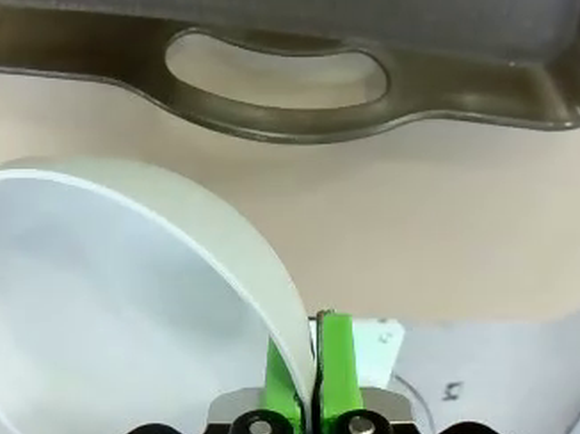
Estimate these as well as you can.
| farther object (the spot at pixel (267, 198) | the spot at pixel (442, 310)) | spot at pixel (442, 310) |
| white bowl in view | yes |
